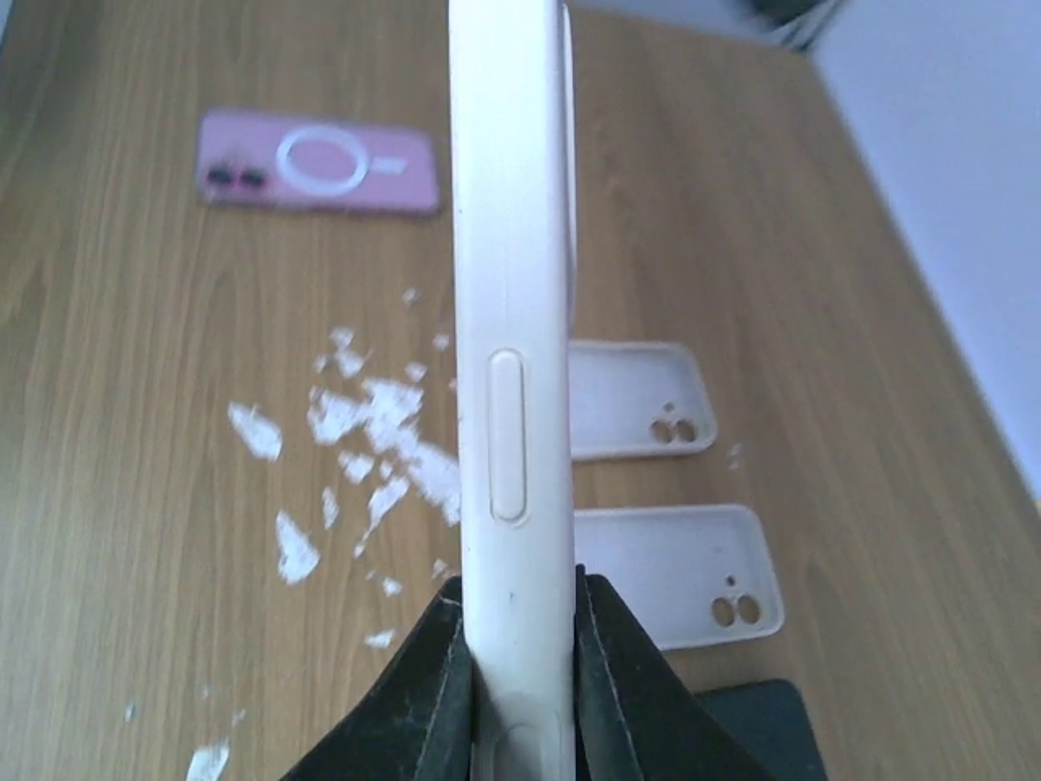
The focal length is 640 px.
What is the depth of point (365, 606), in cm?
30.7
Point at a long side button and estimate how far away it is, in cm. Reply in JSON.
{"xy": [508, 464], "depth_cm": 6.5}
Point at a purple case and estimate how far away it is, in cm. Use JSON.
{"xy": [277, 161], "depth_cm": 40.0}
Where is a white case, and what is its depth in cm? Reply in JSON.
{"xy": [688, 568], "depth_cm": 36.4}
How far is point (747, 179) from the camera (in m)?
0.554
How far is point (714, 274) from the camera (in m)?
0.487
